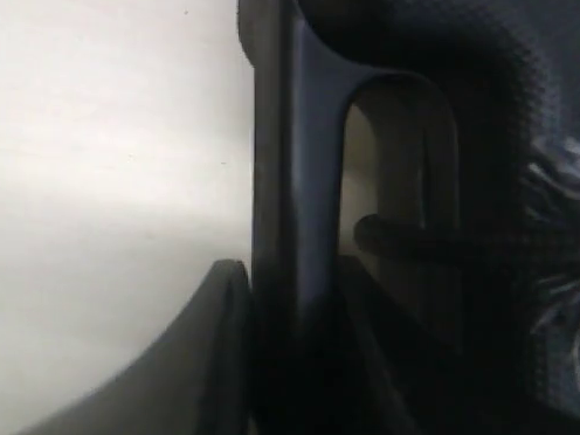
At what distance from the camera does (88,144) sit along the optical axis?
0.657ft

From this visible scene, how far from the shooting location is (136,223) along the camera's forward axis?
7.91 inches

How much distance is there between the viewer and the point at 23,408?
0.195m

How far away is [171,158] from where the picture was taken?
0.667 feet

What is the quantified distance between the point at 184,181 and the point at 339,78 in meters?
0.111

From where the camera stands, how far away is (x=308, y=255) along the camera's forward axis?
4.03 inches

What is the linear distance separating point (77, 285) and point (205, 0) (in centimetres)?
11.1

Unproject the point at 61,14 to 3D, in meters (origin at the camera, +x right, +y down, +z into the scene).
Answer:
(-0.082, -0.072, 0.201)

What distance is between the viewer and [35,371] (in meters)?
0.196

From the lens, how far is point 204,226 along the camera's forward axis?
0.204 m

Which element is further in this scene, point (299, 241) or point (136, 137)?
point (136, 137)

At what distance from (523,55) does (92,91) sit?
151mm

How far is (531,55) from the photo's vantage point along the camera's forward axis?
98 mm

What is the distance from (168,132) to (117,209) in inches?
1.28

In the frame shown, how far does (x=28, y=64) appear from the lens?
0.655ft

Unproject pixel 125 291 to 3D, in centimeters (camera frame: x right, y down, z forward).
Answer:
(-5.6, 2.5, 20.0)

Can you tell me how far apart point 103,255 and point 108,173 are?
0.093ft

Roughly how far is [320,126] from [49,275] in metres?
0.134

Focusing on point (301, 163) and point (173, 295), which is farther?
point (173, 295)

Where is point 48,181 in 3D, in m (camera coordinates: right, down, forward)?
(-0.083, -0.012, 0.199)

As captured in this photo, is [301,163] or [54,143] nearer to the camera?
[301,163]
